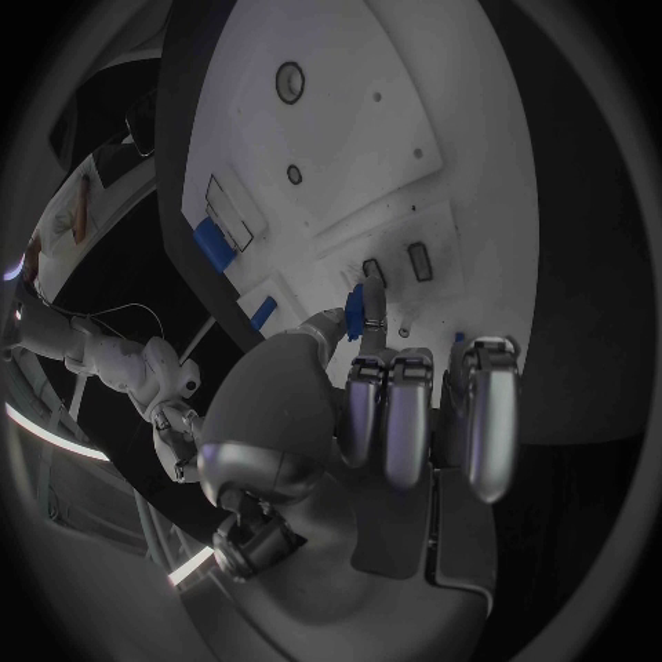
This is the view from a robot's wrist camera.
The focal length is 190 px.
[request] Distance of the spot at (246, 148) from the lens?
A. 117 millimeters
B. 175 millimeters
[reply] A. 117 millimeters
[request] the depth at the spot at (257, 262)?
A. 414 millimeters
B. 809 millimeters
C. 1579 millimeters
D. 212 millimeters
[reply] D. 212 millimeters
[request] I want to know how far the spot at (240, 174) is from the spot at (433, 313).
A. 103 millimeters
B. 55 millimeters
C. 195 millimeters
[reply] C. 195 millimeters
